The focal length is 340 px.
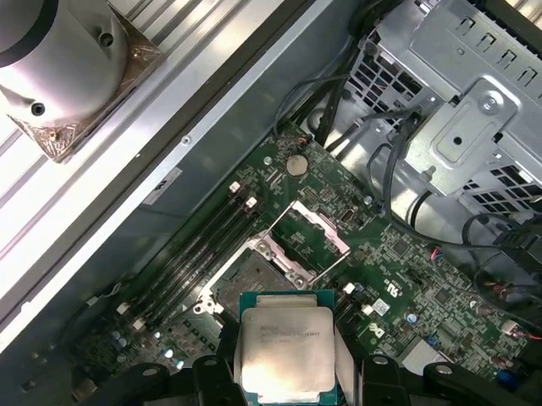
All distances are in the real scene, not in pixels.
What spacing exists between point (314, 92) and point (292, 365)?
0.265m

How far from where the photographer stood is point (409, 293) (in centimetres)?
30.8

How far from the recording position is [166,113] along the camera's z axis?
349mm

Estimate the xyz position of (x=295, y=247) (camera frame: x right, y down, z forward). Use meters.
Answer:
(0.025, 0.038, 0.312)

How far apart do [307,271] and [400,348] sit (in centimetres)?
11.0

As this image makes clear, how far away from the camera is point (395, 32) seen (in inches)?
9.57

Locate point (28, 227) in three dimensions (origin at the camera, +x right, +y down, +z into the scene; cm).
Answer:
(-24.9, 2.2, 34.4)

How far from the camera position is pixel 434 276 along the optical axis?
0.308 m

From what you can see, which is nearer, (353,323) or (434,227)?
(353,323)

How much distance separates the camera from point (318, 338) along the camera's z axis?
0.154 metres

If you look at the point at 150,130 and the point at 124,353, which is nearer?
the point at 124,353

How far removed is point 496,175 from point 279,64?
0.201 m

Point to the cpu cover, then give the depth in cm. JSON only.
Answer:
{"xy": [319, 233], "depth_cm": 31.3}

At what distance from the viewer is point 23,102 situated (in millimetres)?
311

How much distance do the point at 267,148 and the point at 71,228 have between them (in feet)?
0.635

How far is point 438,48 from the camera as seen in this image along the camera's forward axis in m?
0.240

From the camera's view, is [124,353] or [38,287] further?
[124,353]

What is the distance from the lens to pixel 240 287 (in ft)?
1.009
